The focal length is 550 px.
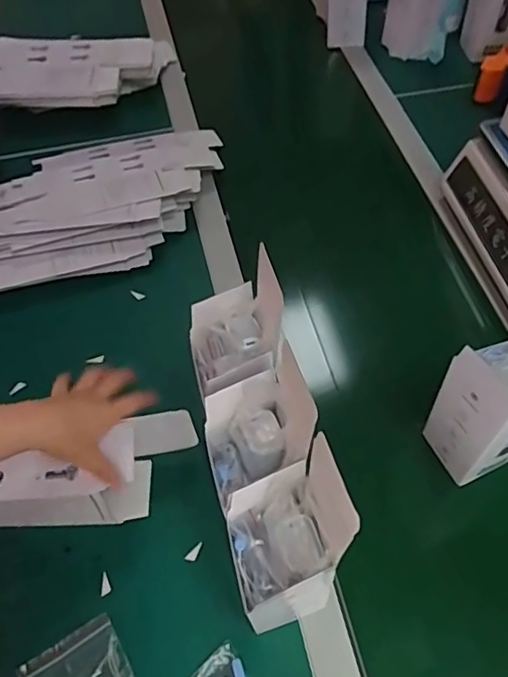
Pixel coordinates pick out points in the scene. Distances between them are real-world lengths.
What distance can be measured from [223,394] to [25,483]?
234 mm

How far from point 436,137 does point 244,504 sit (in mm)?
871

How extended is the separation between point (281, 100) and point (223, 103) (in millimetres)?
155

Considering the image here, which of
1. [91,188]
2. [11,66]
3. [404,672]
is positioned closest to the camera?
[404,672]

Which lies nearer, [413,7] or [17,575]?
[17,575]

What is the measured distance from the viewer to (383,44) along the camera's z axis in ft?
3.412

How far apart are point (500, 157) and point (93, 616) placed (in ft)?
2.332

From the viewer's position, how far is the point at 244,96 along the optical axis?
3.673 ft

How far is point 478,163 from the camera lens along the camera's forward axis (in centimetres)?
73.1

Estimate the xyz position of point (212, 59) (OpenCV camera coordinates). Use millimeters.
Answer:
(-74, -513, 1057)

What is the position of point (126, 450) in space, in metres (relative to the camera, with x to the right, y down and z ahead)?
(-0.121, 0.109, 0.525)

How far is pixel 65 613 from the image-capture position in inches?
20.32

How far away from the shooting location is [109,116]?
950 millimetres

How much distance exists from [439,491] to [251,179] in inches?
20.98

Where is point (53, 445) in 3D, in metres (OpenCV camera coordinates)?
(-0.172, 0.094, 0.475)

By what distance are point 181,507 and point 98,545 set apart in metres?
0.090

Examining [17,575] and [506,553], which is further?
[506,553]

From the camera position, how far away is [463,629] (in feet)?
2.287

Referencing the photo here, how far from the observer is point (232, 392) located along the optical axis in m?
0.437

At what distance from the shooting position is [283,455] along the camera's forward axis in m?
0.427

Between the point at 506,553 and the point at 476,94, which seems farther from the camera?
the point at 476,94

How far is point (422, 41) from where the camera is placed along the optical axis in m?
1.022

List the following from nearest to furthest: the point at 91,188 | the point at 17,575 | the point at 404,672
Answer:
the point at 17,575
the point at 404,672
the point at 91,188
